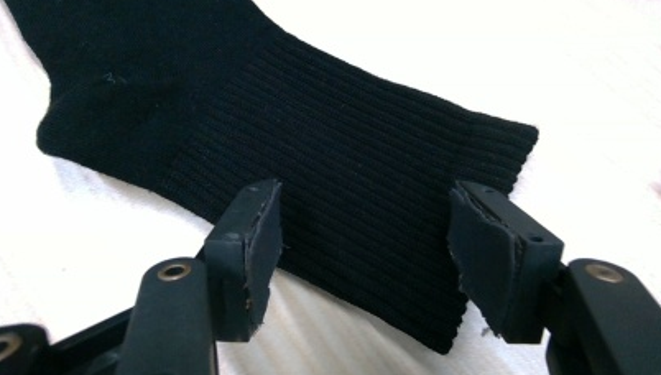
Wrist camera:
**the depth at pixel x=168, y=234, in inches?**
4.5 inches

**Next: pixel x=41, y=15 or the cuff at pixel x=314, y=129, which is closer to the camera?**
The cuff at pixel x=314, y=129

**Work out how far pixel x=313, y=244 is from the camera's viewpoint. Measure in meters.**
0.097 meters

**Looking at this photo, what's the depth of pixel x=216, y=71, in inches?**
4.9 inches

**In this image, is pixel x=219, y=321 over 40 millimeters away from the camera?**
Yep

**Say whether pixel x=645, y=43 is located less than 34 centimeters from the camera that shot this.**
Yep

